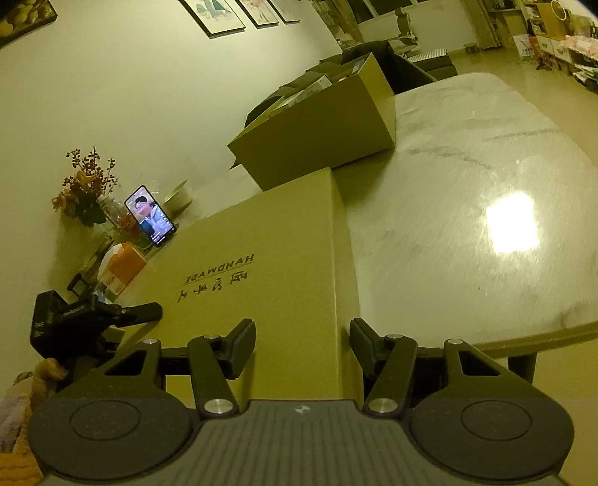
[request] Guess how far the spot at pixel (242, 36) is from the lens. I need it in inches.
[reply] Around 63.8 inches.
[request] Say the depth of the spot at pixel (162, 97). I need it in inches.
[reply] Roughly 42.5 inches from the viewpoint.
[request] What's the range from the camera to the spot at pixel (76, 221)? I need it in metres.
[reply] The depth is 0.712 metres.
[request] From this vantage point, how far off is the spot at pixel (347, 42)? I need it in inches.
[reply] About 134.1 inches.
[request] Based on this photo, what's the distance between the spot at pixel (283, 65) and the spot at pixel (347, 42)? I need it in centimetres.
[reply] Estimated: 233.5 centimetres.
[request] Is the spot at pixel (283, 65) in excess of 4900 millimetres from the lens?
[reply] No
